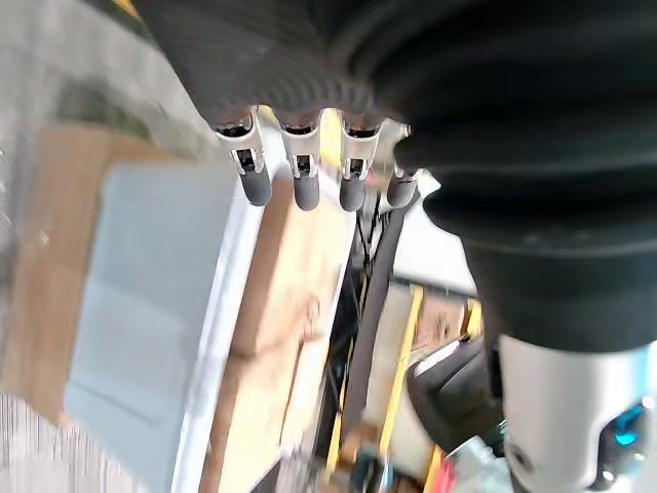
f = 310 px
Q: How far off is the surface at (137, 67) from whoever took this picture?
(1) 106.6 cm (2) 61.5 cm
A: 2
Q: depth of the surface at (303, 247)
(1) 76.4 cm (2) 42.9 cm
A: 2
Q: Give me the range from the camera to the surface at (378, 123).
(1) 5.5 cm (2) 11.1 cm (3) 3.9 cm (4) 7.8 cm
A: 2
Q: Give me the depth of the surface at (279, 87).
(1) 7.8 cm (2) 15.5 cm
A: 1
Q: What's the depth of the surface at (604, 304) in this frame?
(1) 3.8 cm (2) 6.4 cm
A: 2
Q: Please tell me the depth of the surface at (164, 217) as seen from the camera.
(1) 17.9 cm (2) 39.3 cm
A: 2
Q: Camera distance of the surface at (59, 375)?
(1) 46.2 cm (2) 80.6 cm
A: 1
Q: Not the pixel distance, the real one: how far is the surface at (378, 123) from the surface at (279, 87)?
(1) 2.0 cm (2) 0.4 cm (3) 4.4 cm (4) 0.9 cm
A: 3
